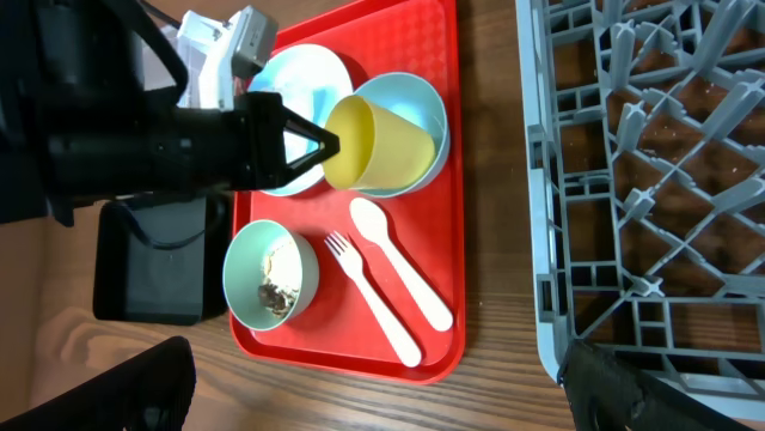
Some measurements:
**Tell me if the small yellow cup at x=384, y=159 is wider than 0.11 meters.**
no

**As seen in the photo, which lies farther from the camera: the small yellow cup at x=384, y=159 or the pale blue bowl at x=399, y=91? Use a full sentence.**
Of the pair the small yellow cup at x=384, y=159 and the pale blue bowl at x=399, y=91, the one farther out is the pale blue bowl.

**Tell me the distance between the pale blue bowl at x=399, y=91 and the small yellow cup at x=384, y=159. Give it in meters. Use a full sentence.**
Taking depth into account, the pale blue bowl at x=399, y=91 and the small yellow cup at x=384, y=159 are 0.106 meters apart.

